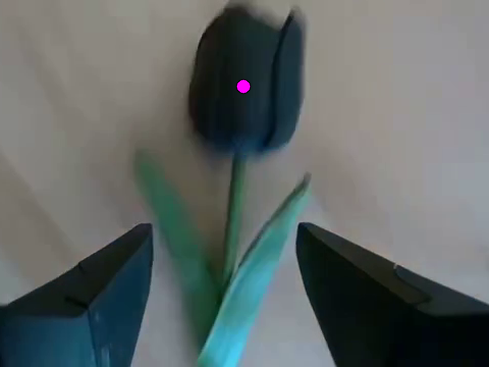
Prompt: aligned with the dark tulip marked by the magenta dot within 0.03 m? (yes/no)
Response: No

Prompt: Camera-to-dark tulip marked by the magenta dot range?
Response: 0.108 m

